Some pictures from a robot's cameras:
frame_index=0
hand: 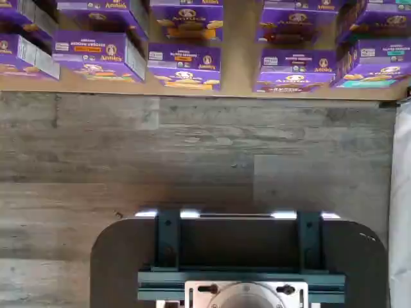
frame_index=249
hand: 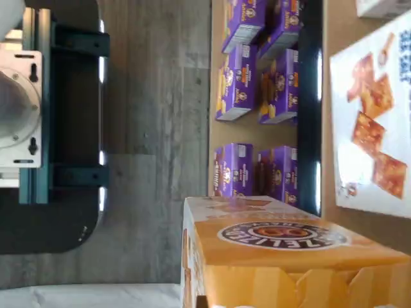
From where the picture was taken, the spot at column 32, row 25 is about 64 centimetres away.
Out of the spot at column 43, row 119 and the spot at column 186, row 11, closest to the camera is the spot at column 43, row 119.
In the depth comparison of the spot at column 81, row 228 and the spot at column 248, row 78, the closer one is the spot at column 81, row 228.
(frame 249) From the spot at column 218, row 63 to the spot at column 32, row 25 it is 51 centimetres.
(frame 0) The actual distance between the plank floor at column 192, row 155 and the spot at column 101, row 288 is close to 43 centimetres.
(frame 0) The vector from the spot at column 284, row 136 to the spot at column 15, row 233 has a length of 75 centimetres.
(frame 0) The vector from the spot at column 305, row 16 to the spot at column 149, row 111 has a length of 46 centimetres.
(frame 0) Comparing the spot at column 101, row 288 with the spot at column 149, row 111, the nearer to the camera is the spot at column 101, row 288.
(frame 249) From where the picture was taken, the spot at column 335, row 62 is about 36 centimetres away.
